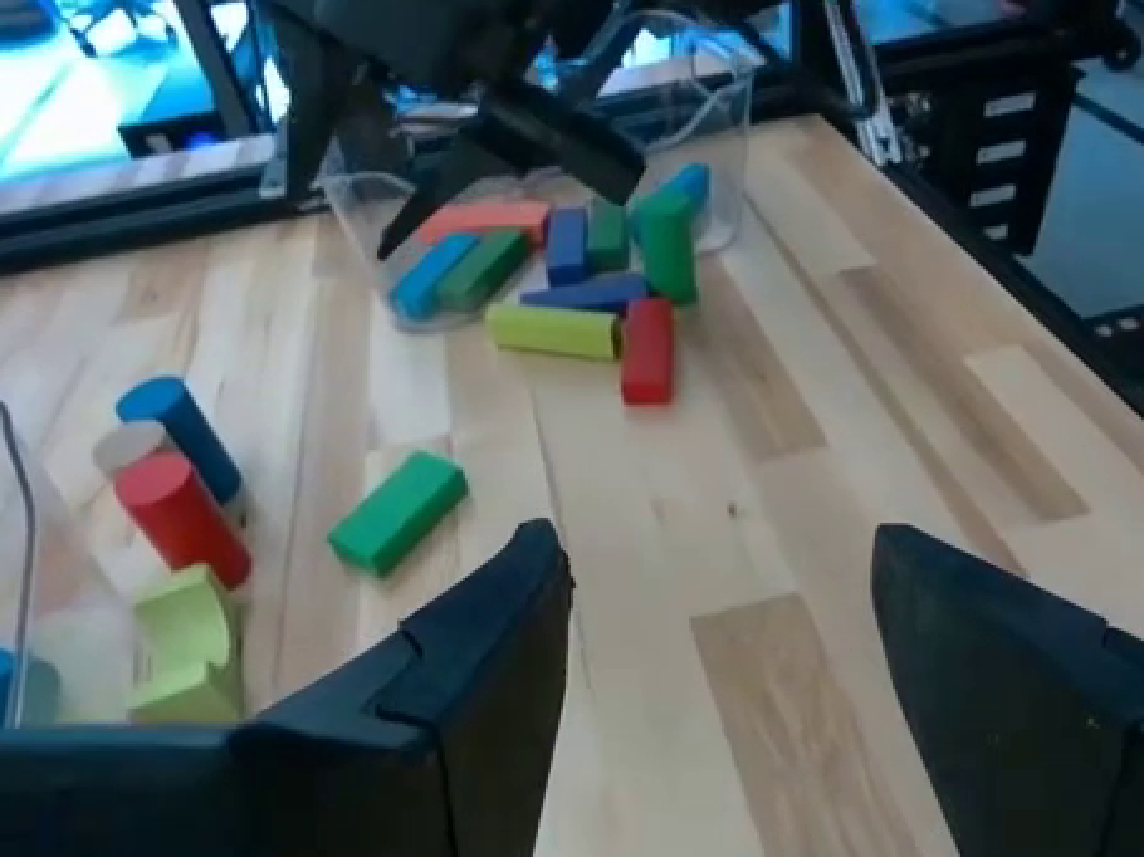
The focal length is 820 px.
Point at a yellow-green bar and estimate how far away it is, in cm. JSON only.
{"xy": [556, 330], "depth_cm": 44.3}
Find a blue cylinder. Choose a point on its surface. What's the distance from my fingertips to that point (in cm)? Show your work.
Where the fingertips would meet: at (722, 567), depth ≈ 11.0 cm
Blue cylinder: at (162, 400), depth ≈ 36.4 cm
Forward = object depth - fingertip depth = 36.4 - 11.0 = 25.4 cm
Right of the fingertips ≈ -22.8 cm
Down from the fingertips ≈ -3.0 cm
Straight-line distance = √(forward² + right² + down²) = √(25.4² + (-22.8)² + (-3.0)²) = 34.3 cm
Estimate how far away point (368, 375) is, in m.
0.462
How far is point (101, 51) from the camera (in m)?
3.742
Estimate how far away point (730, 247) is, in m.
0.524
